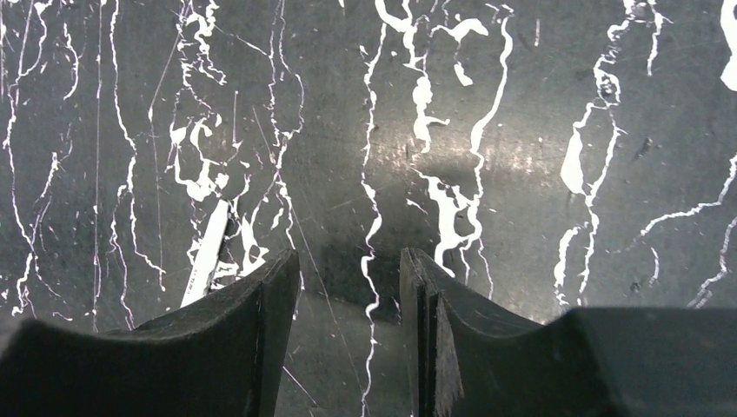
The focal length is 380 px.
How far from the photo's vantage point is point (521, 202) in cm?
17.1

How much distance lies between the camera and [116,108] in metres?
0.201

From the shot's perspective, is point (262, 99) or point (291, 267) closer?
point (291, 267)

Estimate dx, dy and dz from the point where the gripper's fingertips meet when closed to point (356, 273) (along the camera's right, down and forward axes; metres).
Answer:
(0.002, 0.013, 0.037)

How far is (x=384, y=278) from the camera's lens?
0.604ft

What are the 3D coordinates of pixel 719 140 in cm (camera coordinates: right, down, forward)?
(14.7, -3.0, 15.6)

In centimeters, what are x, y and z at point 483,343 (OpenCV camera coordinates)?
(1.7, 2.0, 5.7)

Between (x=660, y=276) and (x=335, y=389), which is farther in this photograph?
(x=335, y=389)

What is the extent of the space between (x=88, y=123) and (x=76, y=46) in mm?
42

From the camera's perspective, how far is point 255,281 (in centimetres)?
10.6

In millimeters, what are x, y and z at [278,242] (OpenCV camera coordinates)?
(-46, 15, 191)

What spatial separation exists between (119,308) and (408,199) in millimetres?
173

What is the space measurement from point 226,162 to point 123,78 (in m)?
0.074

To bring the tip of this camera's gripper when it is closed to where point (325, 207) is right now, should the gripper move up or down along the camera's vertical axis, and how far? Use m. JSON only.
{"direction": "up", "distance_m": 0.020}

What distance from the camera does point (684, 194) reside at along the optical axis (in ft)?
0.524

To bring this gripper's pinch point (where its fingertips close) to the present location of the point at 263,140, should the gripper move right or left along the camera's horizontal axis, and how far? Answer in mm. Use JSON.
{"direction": "left", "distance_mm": 44}

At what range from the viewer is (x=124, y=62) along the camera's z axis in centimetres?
19.8

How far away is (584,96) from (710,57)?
0.050 meters

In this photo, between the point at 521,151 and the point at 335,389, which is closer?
the point at 521,151

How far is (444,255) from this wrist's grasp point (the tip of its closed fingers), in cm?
5.3

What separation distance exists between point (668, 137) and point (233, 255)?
0.687ft

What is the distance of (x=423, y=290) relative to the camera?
4.11 inches

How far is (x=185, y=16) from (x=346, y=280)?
157mm

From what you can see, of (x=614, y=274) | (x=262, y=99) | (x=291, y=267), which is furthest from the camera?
(x=262, y=99)

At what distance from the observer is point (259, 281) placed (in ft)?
0.340

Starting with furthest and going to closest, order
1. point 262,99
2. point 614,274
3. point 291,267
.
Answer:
point 262,99 → point 614,274 → point 291,267

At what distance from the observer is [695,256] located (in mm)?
161
